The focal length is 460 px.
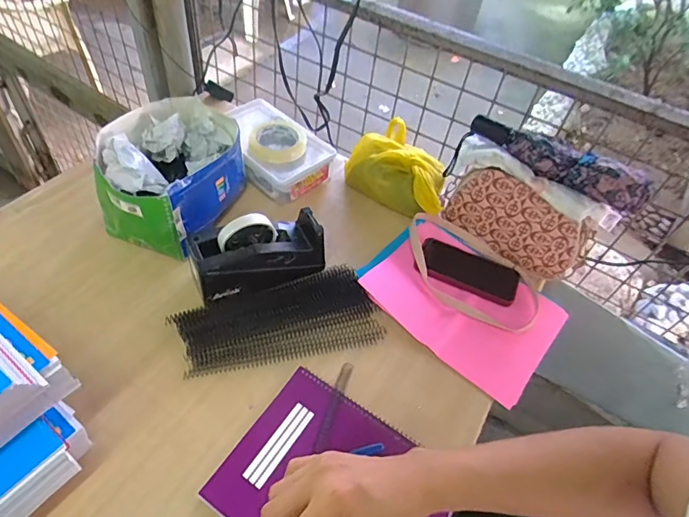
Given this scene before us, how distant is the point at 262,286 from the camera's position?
717mm

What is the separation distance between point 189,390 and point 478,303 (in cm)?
46.0

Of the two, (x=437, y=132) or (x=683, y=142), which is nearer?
(x=683, y=142)

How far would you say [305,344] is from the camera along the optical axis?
2.234 feet

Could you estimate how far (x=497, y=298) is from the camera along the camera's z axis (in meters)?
0.77

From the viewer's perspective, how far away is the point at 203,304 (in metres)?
0.68

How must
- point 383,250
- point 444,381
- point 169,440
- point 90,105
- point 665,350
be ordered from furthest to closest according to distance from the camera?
point 90,105
point 665,350
point 383,250
point 444,381
point 169,440

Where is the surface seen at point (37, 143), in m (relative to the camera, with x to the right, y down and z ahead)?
(-1.373, -0.515, 2.010)

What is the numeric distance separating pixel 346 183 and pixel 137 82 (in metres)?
0.68

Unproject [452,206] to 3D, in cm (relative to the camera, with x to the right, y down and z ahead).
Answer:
(19.2, -9.3, 83.5)

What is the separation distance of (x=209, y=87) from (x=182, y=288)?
2.052 feet

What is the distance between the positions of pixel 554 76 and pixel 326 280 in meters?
0.46

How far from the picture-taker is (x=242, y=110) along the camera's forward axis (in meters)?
0.98

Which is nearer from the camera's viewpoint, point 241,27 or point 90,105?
point 241,27

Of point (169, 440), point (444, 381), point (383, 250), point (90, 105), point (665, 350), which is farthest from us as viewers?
point (90, 105)

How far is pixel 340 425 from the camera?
60.0 centimetres

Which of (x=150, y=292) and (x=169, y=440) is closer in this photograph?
(x=169, y=440)

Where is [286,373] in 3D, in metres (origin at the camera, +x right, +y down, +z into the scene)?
(-0.081, 0.161, 0.643)

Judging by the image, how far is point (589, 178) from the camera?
0.70 m

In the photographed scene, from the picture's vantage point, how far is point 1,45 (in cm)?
163.1

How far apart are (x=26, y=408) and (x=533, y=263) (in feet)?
2.48

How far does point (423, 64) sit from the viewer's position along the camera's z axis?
811 mm

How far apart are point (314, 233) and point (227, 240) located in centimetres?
14.2
